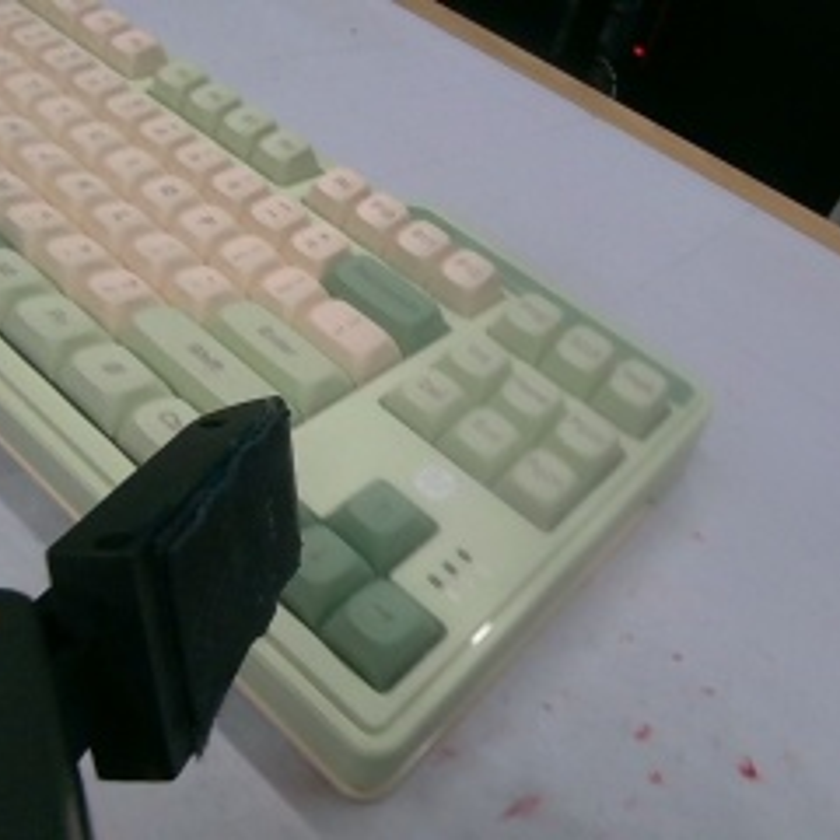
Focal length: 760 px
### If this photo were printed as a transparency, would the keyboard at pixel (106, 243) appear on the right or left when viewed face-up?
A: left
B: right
A

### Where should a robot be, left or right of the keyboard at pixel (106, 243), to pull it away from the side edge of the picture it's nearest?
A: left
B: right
B

